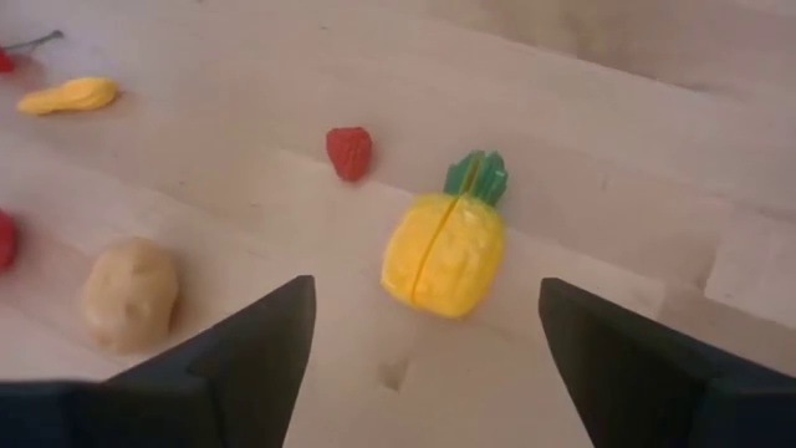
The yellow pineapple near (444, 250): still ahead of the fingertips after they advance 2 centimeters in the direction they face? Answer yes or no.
Yes
